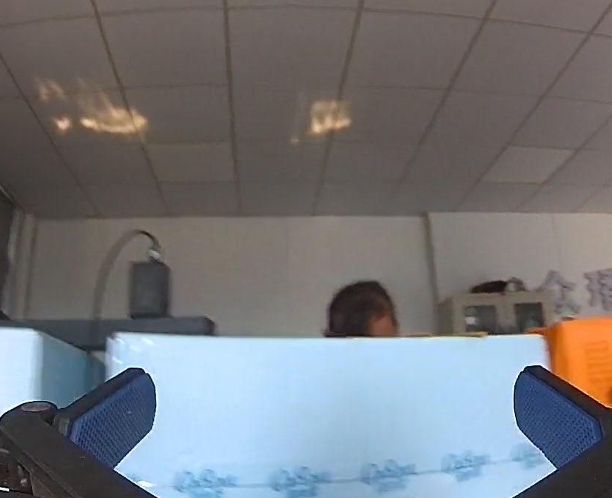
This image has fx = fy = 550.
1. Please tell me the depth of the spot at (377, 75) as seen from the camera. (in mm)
That's 2742 mm.
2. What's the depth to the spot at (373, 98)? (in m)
I'd estimate 2.945 m.
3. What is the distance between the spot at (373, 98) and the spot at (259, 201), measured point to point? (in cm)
Straight line: 146.0 cm.
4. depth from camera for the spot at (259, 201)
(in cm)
412.7 cm, roughly.
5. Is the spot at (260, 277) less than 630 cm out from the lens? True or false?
true
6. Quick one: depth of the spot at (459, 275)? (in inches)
The depth is 167.5 in.
